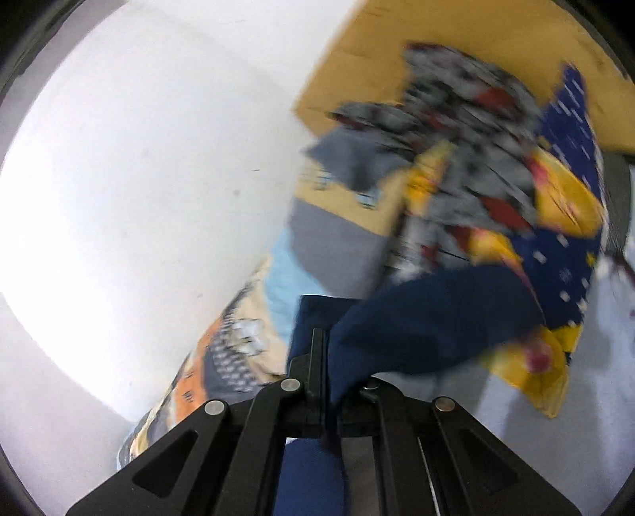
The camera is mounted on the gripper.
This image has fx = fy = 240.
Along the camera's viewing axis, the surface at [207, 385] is 469 millimeters out.
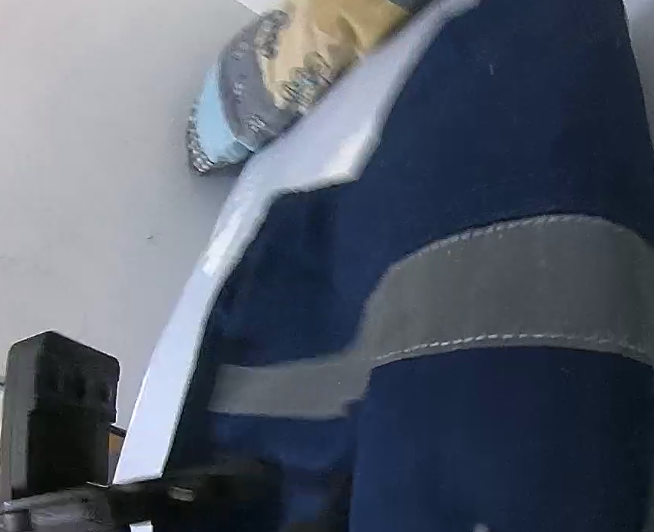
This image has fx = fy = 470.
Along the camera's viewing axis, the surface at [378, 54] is 579 millimeters out.
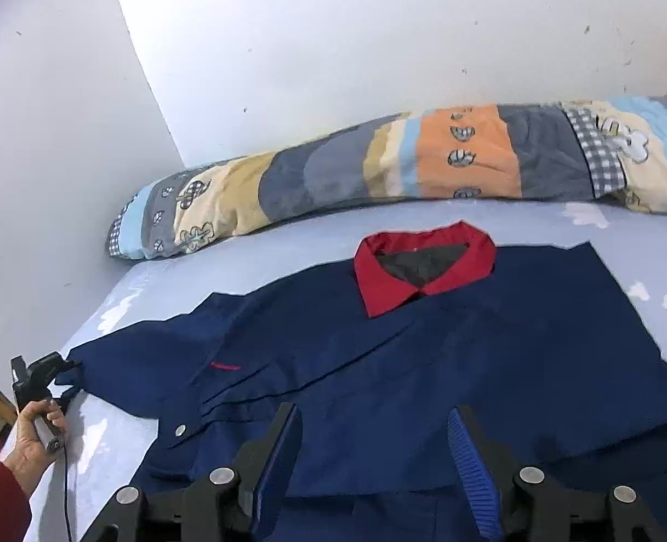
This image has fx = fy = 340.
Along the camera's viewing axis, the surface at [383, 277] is 393 millimeters out.
